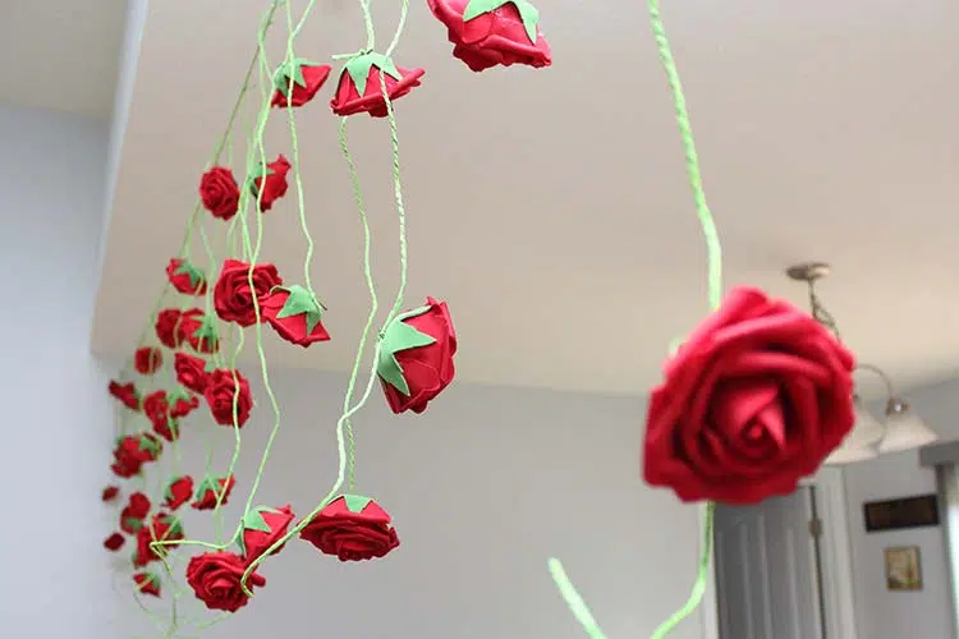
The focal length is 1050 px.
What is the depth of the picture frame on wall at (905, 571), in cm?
435.9
